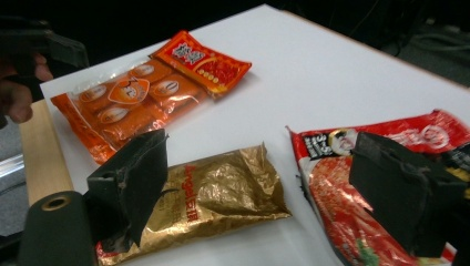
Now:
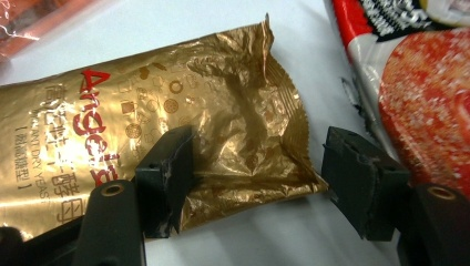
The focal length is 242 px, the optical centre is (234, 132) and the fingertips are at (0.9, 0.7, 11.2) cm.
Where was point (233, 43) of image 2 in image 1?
[246, 154]
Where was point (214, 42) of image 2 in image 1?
[238, 153]
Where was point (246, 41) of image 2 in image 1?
[254, 155]
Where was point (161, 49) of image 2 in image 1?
[216, 155]
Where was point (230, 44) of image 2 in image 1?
[245, 155]
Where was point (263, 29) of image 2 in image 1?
[261, 148]
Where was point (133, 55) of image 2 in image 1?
[204, 158]
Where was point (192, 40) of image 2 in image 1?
[229, 152]
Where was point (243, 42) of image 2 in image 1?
[252, 156]
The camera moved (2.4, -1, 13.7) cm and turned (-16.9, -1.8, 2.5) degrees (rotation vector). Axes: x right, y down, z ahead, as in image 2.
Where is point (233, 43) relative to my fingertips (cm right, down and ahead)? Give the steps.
In image 1: (246, 154)
Lens distortion: small
With the camera's turn undone = (246, 154) rotated by (16.9, 1.8, -2.5) degrees = (253, 81)
Shift in y = 81 − 43 = 38 px
Pixels from centre = 81 − 132 = -51 px
Depth = (focal length × move down − pixels from centre × move ahead) / shift = (242 × (-1) − (-51) × 13.7) / 38 = (-242 − (-698.7)) / 38 = 456.7 / 38 = 12.0 cm
Right of the camera = (x − centre x) × depth / focal length = (233 − 234) × 12.0 / 242 = 0.0 cm
Down from the camera = (y − centre y) × depth / focal length = (43 − 132) × 12.0 / 242 = -4.4 cm
Offset = (right, down, depth) − fingertips = (0.0, -4.4, 12.0) − (0.9, 0.7, 11.2) = (-0.9, -5.1, 0.8) cm
Between the fingers? no
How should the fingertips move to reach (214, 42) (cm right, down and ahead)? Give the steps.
In image 1: (238, 153)
Lens distortion: small
With the camera's turn undone = (238, 153) rotated by (16.9, 1.8, -2.5) degrees = (245, 80)
Shift in y = 80 − 42 = 38 px
Pixels from centre = 80 − 132 = -52 px
Depth = (focal length × move down − pixels from centre × move ahead) / shift = (242 × (-1) − (-52) × 13.7) / 38 = (-242 − (-712.4)) / 38 = 470.4 / 38 = 12.4 cm
Right of the camera = (x − centre x) × depth / focal length = (214 − 234) × 12.4 / 242 = -1.0 cm
Down from the camera = (y − centre y) × depth / focal length = (42 − 132) × 12.4 / 242 = -4.6 cm
Offset = (right, down, depth) − fingertips = (-1.0, -4.6, 12.4) − (0.9, 0.7, 11.2) = (-1.9, -5.3, 1.2) cm
Between the fingers? no
